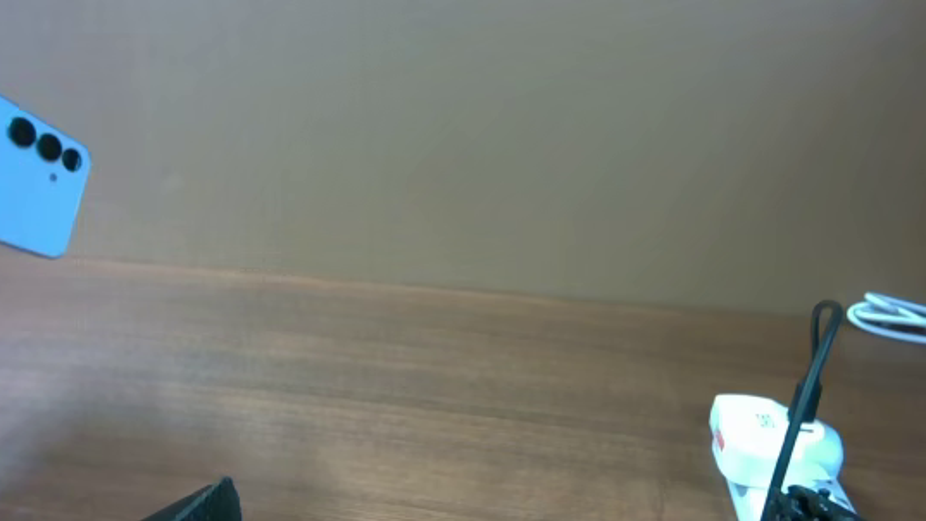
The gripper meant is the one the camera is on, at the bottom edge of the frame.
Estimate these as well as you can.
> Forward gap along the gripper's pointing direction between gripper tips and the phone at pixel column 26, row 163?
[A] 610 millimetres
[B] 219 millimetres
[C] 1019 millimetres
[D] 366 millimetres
B
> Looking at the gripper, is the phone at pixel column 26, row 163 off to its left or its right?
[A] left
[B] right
A
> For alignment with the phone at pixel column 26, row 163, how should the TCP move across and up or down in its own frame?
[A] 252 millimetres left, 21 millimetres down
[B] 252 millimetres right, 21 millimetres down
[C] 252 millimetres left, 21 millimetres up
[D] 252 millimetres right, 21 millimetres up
C
